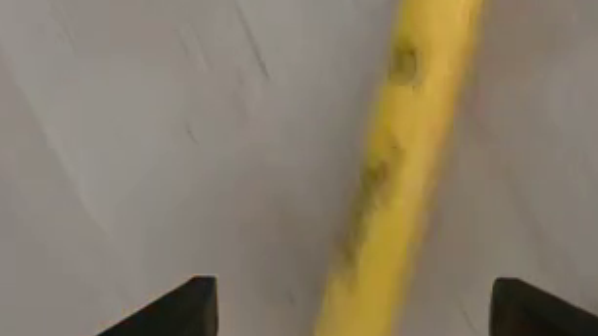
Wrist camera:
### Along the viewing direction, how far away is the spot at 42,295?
Approximately 16.3 centimeters

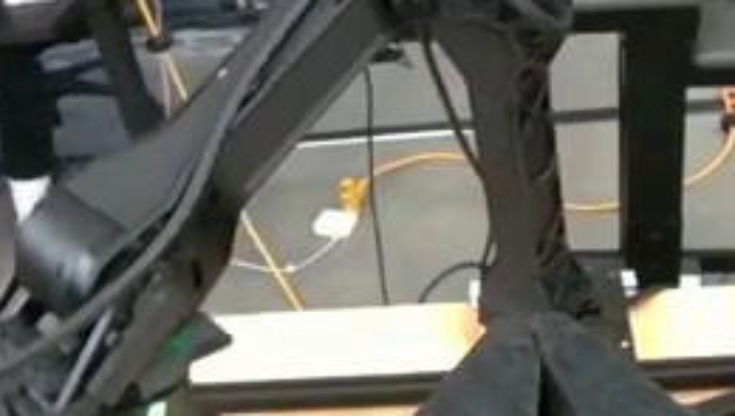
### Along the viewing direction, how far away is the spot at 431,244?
Approximately 221.0 centimeters

